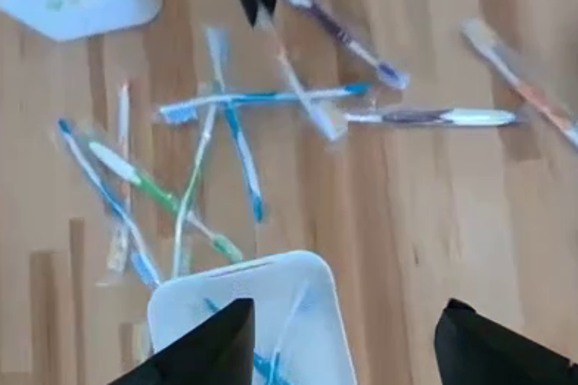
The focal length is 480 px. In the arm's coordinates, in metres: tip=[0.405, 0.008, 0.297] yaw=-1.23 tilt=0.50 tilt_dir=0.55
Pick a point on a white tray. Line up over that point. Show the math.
White tray: pixel (316, 286)
Going straight down, the gripper lands at: (354, 306)
Offset right in the image ≈ -0.033 m
Offset up in the image ≈ 0.016 m
Image right, in the arm's axes = (cos(yaw), sin(yaw)) = (cos(-1.23), sin(-1.23)) = (0.334, -0.942)
Image up, in the arm's axes = (-sin(yaw), cos(yaw)) = (0.942, 0.334)
Move = offset right · image right + offset up · image up = -0.033 · (0.334, -0.942) + 0.016 · (0.942, 0.334) = (0.004, 0.036) m
Target = tip + move = (0.405, 0.008) + (0.004, 0.036) = (0.409, 0.044) m
Distance to move = √(0.004² + 0.036²) = 0.036 m
Lined up before the move (within 0.02 m)? 0.036 ≥ 0.02, so no
